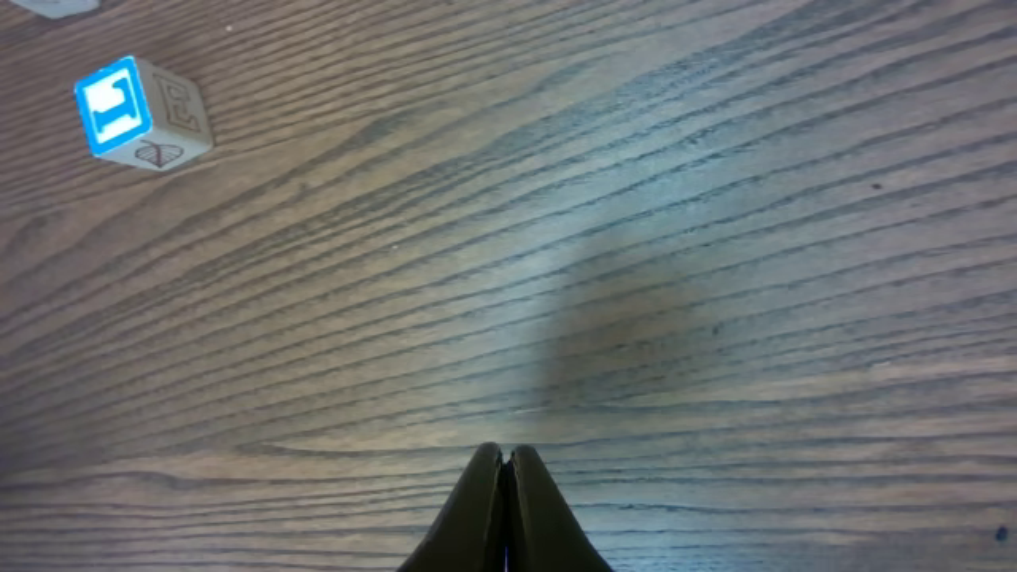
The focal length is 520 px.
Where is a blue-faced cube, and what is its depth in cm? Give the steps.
Location: (139, 102)
Edges: (126, 58), (159, 169)
Apparent size = √((159 − 126)² + (169 − 58)²) = 116 px
Physical size ≈ 4.3 cm
Depth = focal length × physical size / apparent size = 520 × 4.3 / 116 = 19.3 cm
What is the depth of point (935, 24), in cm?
15.5
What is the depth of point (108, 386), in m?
0.232
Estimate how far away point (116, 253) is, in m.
0.230
